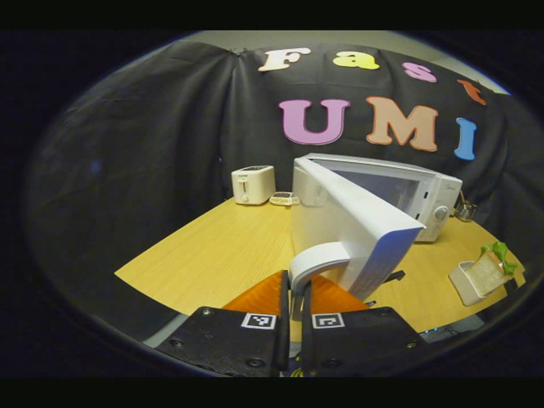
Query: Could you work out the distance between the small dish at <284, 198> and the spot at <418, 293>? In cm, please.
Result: 56.3 cm.
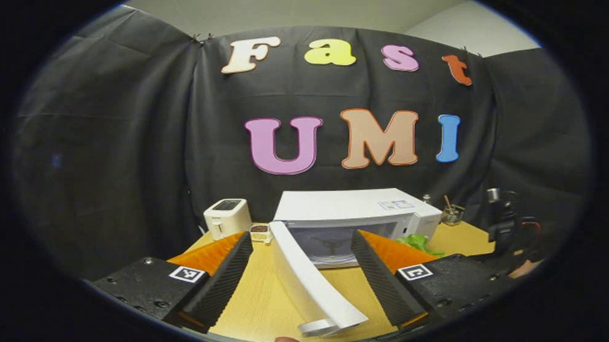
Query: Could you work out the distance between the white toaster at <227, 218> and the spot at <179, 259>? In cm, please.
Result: 55.7 cm.
